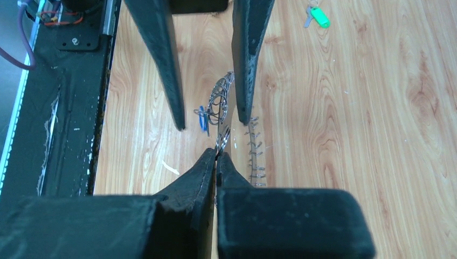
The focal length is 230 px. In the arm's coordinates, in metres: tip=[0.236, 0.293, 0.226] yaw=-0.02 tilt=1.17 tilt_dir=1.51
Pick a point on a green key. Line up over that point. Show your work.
Green key: pixel (319, 16)
Going straight down, the gripper lands at: (209, 180)
Error right in the picture ≈ 0.206 m
Error up in the picture ≈ 0.308 m
Picture right, in the arm's axes = (cos(yaw), sin(yaw)) = (cos(-0.02), sin(-0.02)) = (1.000, -0.020)
Picture up, in the arm's axes = (-sin(yaw), cos(yaw)) = (0.020, 1.000)
Move = error right × picture right + error up × picture up = 0.206 × (1.000, -0.020) + 0.308 × (0.020, 1.000) = (0.212, 0.304) m
Target = tip + move = (0.236, 0.293) + (0.212, 0.304) = (0.448, 0.597) m
Distance to move = √(0.212² + 0.304²) = 0.371 m
Lined up before the move (within 0.02 m)? 0.371 ≥ 0.02, so no
